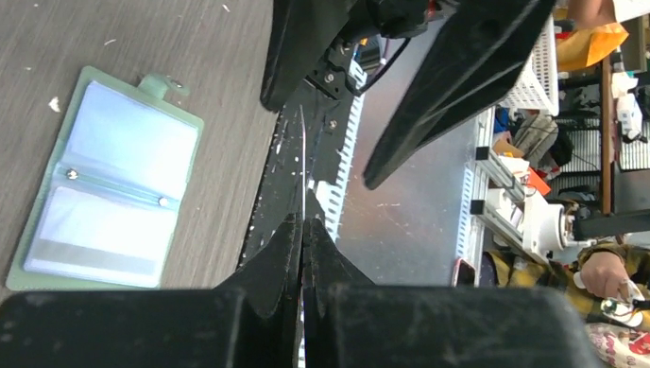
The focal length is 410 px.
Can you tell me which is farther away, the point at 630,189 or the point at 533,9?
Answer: point at 630,189
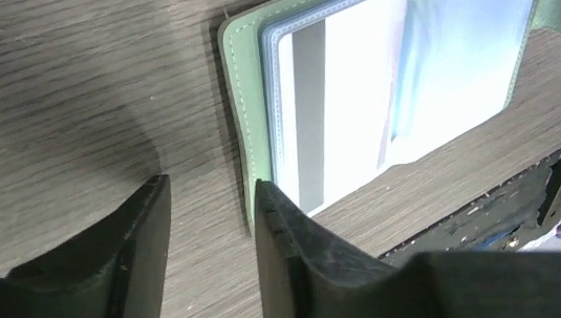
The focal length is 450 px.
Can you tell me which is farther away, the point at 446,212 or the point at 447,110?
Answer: point at 446,212
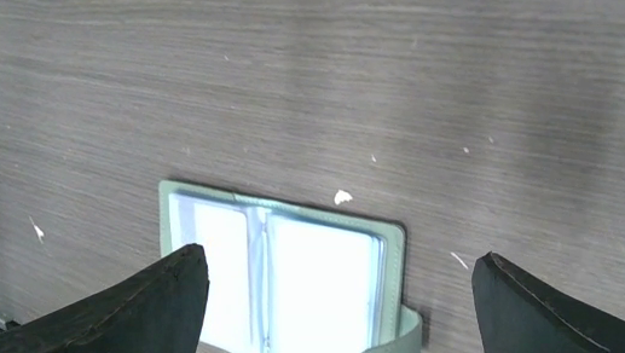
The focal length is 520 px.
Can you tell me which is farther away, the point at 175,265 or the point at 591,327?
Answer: point at 175,265
